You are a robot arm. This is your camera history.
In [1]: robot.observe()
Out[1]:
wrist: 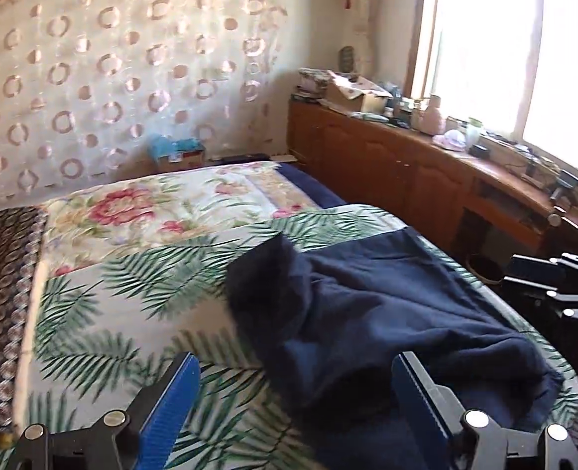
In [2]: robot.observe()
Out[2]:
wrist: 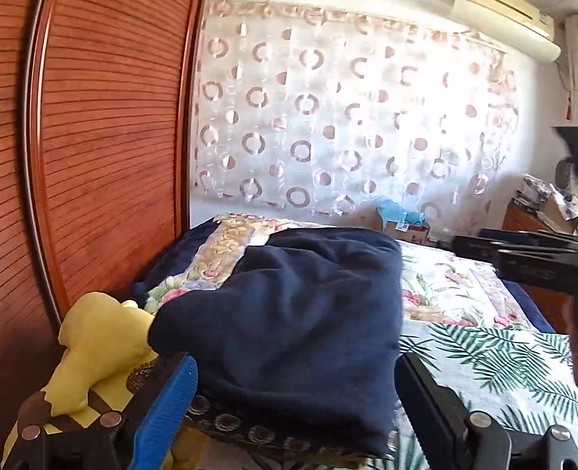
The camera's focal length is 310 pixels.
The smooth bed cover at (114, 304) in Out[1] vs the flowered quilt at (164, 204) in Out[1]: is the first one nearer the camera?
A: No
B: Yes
B

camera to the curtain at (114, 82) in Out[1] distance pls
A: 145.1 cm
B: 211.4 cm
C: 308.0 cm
A

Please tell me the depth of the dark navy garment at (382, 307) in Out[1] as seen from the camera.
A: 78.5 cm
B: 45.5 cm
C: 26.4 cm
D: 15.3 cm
C

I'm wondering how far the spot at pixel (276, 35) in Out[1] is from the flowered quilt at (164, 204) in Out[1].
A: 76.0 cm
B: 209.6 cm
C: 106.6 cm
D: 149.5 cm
D

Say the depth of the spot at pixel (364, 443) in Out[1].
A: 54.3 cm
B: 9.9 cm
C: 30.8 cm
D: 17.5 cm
D

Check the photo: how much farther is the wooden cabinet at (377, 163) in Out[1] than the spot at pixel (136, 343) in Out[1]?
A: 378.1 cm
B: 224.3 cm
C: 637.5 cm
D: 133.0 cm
D

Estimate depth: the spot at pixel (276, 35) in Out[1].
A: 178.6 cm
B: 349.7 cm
A

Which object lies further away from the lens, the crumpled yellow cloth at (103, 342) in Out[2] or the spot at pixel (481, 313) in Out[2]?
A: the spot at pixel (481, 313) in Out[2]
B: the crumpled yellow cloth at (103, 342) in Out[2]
A

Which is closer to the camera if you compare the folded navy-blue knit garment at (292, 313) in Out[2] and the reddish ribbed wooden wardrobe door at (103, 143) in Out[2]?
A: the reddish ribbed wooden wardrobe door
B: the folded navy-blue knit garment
B

